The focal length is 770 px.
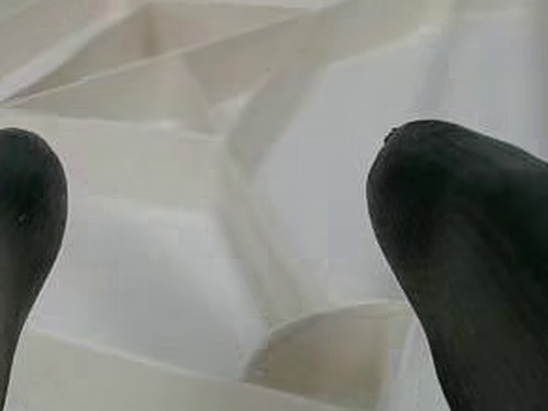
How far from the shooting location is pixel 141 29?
0.49 meters

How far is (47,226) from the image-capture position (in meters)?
0.09

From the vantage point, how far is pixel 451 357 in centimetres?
9.0

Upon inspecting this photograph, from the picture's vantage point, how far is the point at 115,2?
1.660 feet

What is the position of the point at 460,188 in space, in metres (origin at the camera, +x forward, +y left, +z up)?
(0.085, -0.019, 0.002)

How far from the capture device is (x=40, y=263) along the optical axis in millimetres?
89

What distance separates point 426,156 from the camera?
0.09 m

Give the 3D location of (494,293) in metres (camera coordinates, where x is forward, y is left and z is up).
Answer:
(0.078, -0.020, -0.008)

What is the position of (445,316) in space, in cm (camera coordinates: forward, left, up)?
(9.0, -1.8, -1.2)

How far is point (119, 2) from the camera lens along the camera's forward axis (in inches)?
19.96

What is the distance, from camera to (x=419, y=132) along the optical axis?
98mm

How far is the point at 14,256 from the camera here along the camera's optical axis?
0.254 feet
